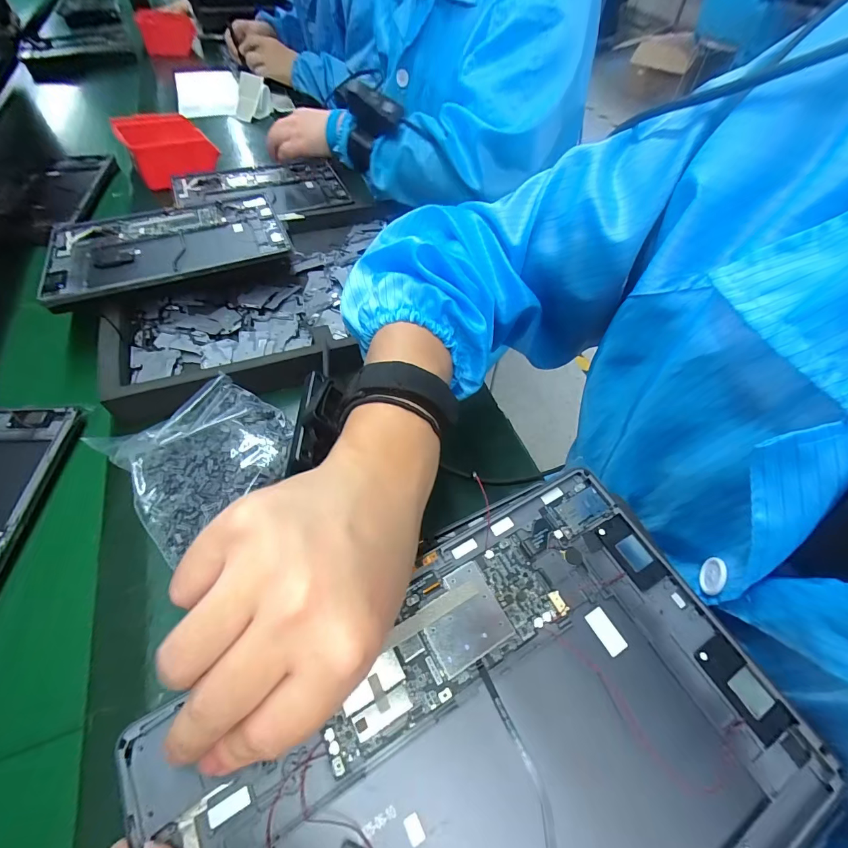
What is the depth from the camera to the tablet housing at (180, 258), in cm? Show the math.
Edge pixels: (38, 287), (285, 227)
True span across the line of sight ≈ 30.1 cm
Apparent span = √((285 − 38)² + (287 − 227)²) = 254 px
Focal length ≈ 390 px
Distance from the camera = focal length × true span / apparent span = 390 × 30.1 / 254 = 46.2 cm
